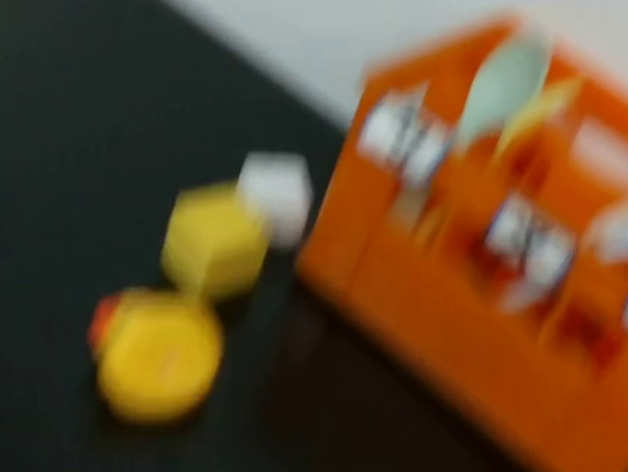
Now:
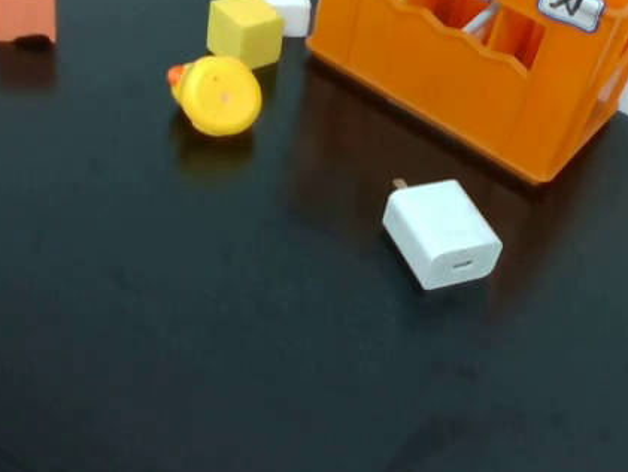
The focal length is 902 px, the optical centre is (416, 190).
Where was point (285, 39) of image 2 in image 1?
[270, 251]
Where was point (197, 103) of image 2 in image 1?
[123, 380]
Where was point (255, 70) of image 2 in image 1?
[221, 303]
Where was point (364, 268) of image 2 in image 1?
out of view
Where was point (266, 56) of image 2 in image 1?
[239, 280]
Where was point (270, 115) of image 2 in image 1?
[228, 384]
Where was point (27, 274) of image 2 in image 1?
out of view
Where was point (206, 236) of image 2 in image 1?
out of view
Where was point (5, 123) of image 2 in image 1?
out of view
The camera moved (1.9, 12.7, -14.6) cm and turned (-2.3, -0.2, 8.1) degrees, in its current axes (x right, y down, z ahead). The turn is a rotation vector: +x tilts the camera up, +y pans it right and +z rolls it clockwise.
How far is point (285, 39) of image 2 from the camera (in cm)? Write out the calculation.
Same point in image 1: (270, 251)
Lens distortion: small
Corrected for the turn = (270, 251) rotated by (2.3, 0.2, -8.1) degrees = (281, 234)
Parallax in y = 234 - 39 = 195 px
Pixels from centre = 234 - 190 = 44 px
Depth = (focal length * move down - pixels from centre * move ahead) / parallax = (902 * 12.7 - 44 * (-14.6)) / 195 = (11455.4 - (-642.4)) / 195 = 12097.8 / 195 = 62.0 cm
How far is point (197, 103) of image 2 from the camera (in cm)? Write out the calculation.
Same point in image 1: (123, 380)
Lens distortion: small
Corrected for the turn = (123, 380) rotated by (2.3, 0.2, -8.1) degrees = (156, 381)
Parallax in y = 381 - 103 = 278 px
Pixels from centre = 381 - 190 = 191 px
Depth = (focal length * move down - pixels from centre * move ahead) / parallax = (902 * 12.7 - 191 * (-14.6)) / 278 = (11455.4 - (-2788.6)) / 278 = 14244 / 278 = 51.2 cm
